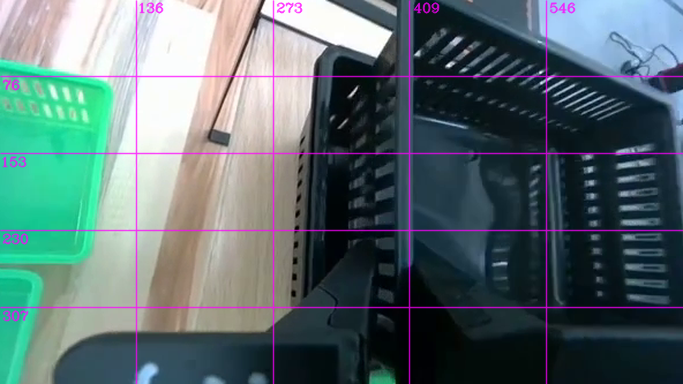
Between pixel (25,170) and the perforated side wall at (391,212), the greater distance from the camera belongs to pixel (25,170).
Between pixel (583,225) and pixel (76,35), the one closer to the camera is pixel (583,225).
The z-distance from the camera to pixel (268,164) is 0.184 m.
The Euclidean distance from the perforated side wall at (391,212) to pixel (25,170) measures 0.278 m.
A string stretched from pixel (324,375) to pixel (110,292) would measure 0.286 m.
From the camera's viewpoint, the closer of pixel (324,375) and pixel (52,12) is pixel (324,375).
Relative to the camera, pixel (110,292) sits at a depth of 0.266 m.
